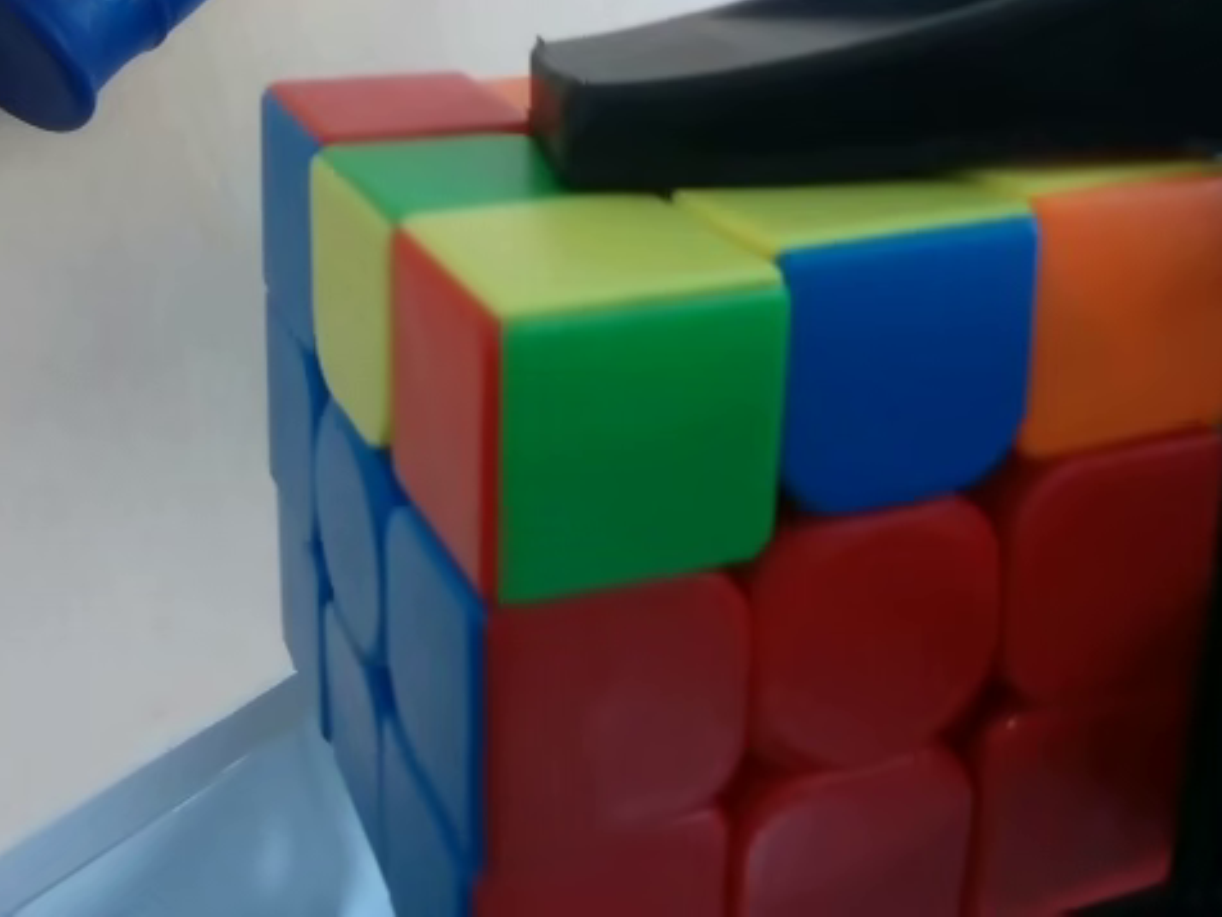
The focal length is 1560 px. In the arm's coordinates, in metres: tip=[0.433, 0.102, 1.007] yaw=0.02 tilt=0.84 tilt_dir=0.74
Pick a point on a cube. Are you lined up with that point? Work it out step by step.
Cube: pixel (761, 584)
Going straight down, the gripper lands at: (558, 668)
Gap right in the picture ≈ 0.000 m
Gap up in the picture ≈ 0.007 m
Picture right, in the arm's axes = (cos(yaw), sin(yaw)) = (cos(0.02), sin(0.02)) = (1.000, 0.020)
Picture up, in the arm's axes = (-sin(yaw), cos(yaw)) = (-0.020, 1.000)
Move = gap right × picture right + gap up × picture up = 0.000 × (1.000, 0.020) + 0.007 × (-0.020, 1.000) = (0.000, 0.007) m
New position = tip + move = (0.433, 0.102) + (0.000, 0.007) = (0.433, 0.109) m
Length of the move = √(0.000² + 0.007²) = 0.007 m
Lined up (within 0.02 m)? 0.007 < 0.02, so yes
